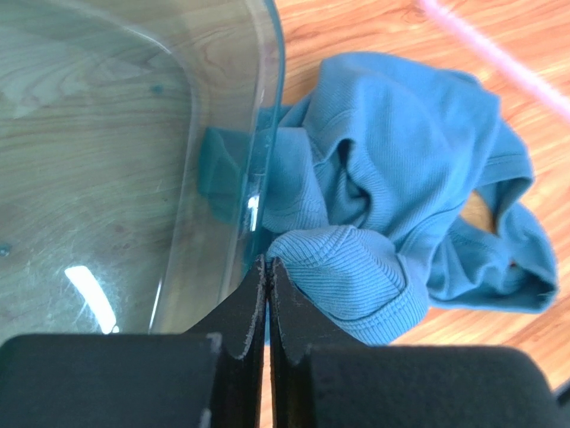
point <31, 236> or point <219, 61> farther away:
Point <219, 61>
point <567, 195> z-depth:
378mm
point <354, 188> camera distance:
241mm
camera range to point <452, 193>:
253mm
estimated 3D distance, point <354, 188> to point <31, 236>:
196mm
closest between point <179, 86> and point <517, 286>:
Point <179, 86>
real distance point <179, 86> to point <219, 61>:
34mm
